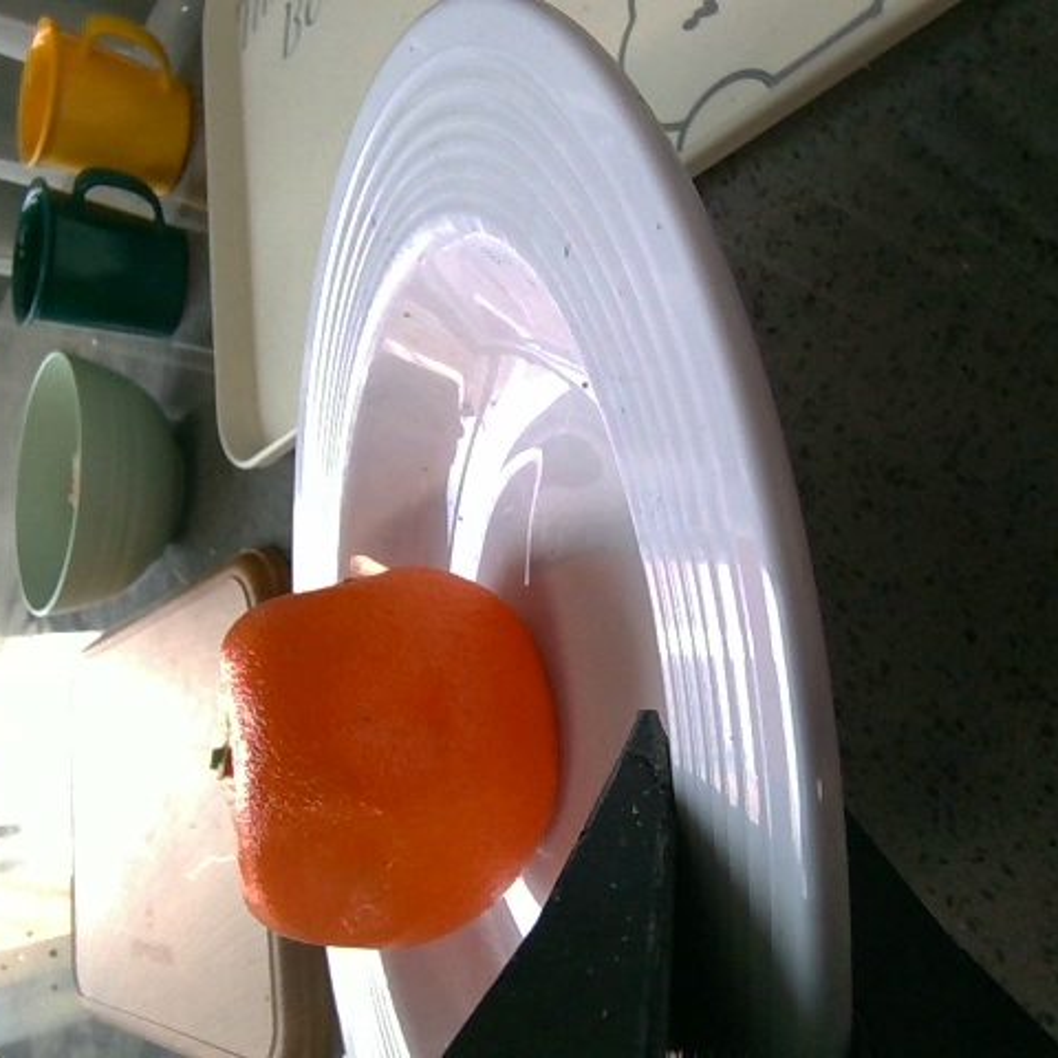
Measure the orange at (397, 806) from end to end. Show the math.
True size ≈ 6.5 cm
Endpoints: (378, 575), (409, 944)
Apparent size = √((409 - 378)² + (944 - 575)²) = 370 px
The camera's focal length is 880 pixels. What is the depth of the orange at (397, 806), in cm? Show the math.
Depth = focal length × true size / apparent size = 880 × 6.5 / 370 = 15.5 cm
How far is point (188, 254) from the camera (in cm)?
47.7
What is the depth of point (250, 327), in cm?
40.0
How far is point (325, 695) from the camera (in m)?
0.144
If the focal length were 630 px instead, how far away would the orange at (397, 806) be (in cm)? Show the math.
Depth = focal length × true size / apparent size = 630 × 6.5 / 370 = 11.1 cm
